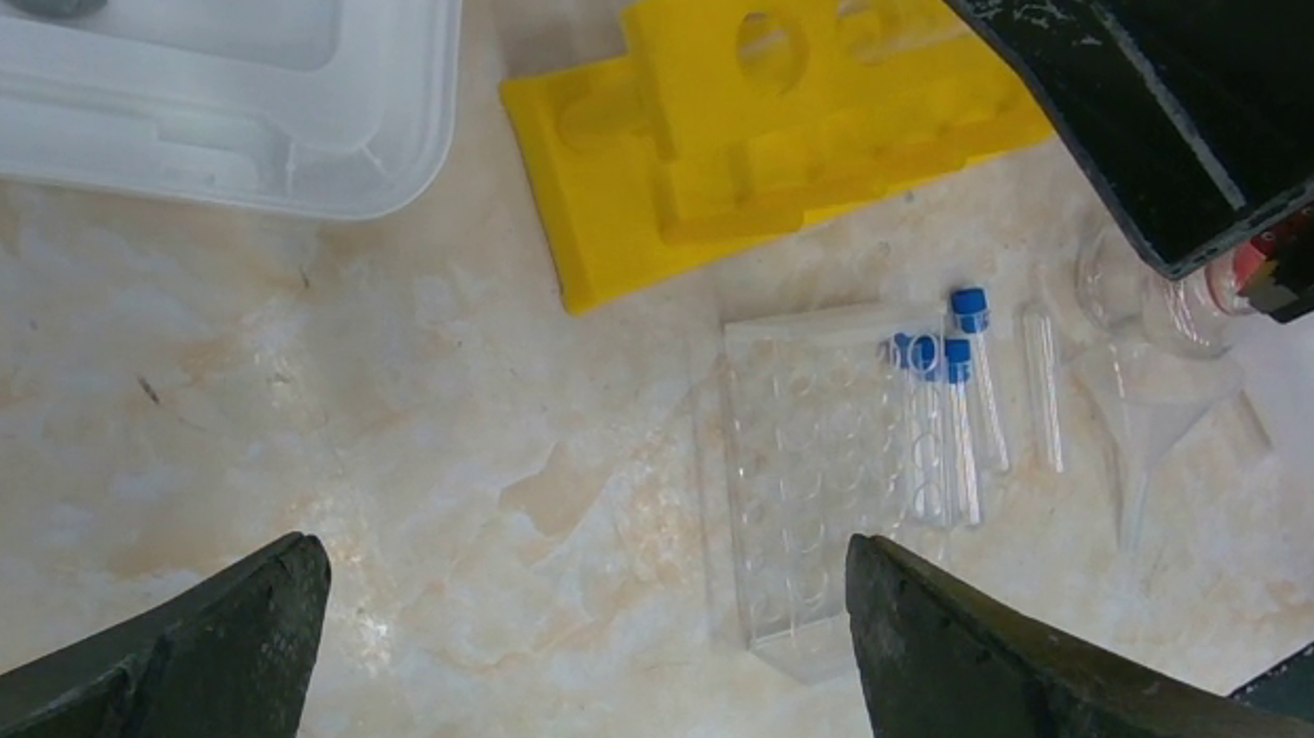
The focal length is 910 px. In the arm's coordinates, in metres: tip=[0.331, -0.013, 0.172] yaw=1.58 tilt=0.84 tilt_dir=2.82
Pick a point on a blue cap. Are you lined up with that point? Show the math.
Blue cap: at (967, 300)
Spot straight below the gripper: (415, 460)
Error right in the image: about 0.230 m
Error up in the image: about 0.059 m
Image right, in the arm's axes = (cos(yaw), sin(yaw)) = (cos(1.58), sin(1.58)) = (-0.009, 1.000)
Image up, in the arm's axes = (-sin(yaw), cos(yaw)) = (-1.000, -0.009)
Move = error right * image right + error up * image up = 0.230 * (-0.009, 1.000) + 0.059 * (-1.000, -0.009) = (-0.061, 0.229) m
Target = tip + move = (0.331, -0.013) + (-0.061, 0.229) = (0.270, 0.216) m
Distance to move = sqrt((-0.061)^2 + 0.229^2) = 0.237 m
Lined up (within 0.02 m)? 0.237 >= 0.02, so no
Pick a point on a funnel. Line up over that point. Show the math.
Funnel: at (1154, 391)
Spot straight below the gripper: (415, 460)
Error right in the image: about 0.362 m
Error up in the image: about 0.021 m
Image right, in the arm's axes = (cos(yaw), sin(yaw)) = (cos(1.58), sin(1.58)) = (-0.009, 1.000)
Image up, in the arm's axes = (-sin(yaw), cos(yaw)) = (-1.000, -0.009)
Move = error right * image right + error up * image up = 0.362 * (-0.009, 1.000) + 0.021 * (-1.000, -0.009) = (-0.024, 0.362) m
Target = tip + move = (0.331, -0.013) + (-0.024, 0.362) = (0.307, 0.349) m
Distance to move = sqrt((-0.024)^2 + 0.362^2) = 0.363 m
Lined up already (within 0.02 m)? 0.363 >= 0.02, so no
